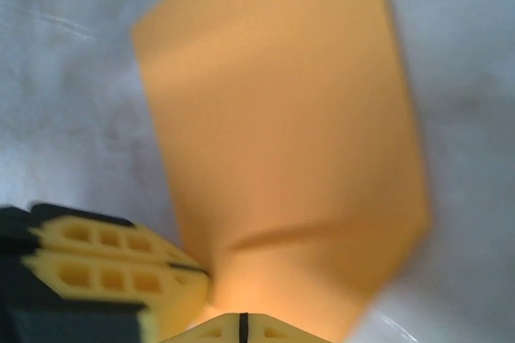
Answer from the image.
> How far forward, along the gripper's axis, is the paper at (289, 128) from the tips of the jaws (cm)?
~5.1 cm
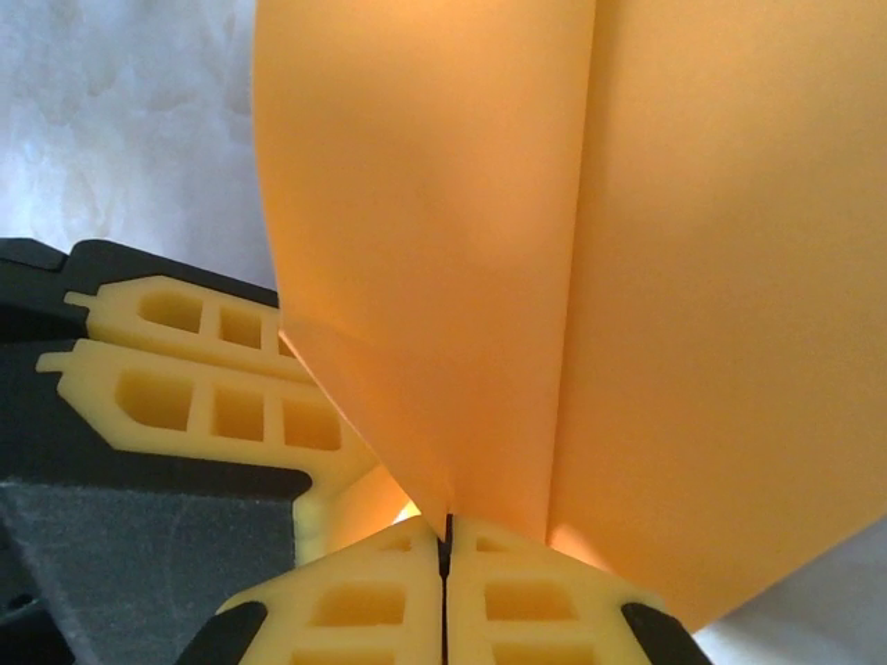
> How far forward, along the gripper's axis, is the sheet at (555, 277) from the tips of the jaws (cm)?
~1.1 cm
